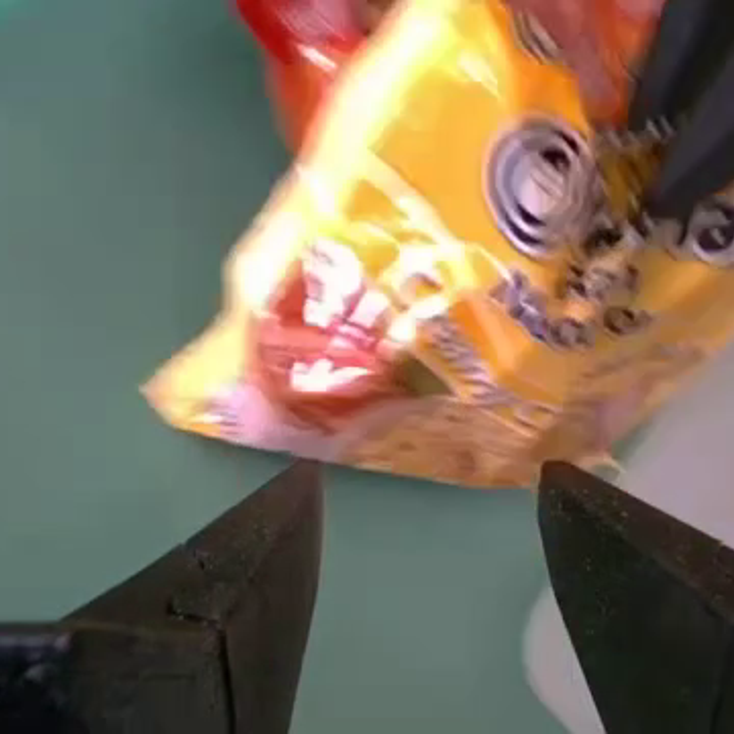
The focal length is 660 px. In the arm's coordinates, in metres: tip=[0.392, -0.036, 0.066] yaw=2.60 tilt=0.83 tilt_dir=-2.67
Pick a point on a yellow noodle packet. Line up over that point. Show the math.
Yellow noodle packet: pixel (445, 343)
Where the gripper would land: (275, 527)
Error right in the picture: about 0.005 m
Error up in the picture: about 0.028 m
Picture right, in the arm's axes = (cos(yaw), sin(yaw)) = (cos(2.60), sin(2.60)) = (-0.857, 0.516)
Picture up, in the arm's axes = (-sin(yaw), cos(yaw)) = (-0.516, -0.857)
Move = error right * picture right + error up * picture up = 0.005 * (-0.857, 0.516) + 0.028 * (-0.516, -0.857) = (-0.019, -0.021) m
New position = tip + move = (0.392, -0.036) + (-0.019, -0.021) = (0.373, -0.057) m
Length of the move = sqrt((-0.019)^2 + (-0.021)^2) = 0.028 m
Lined up before moving (within 0.02 m)? 0.028 >= 0.02, so no
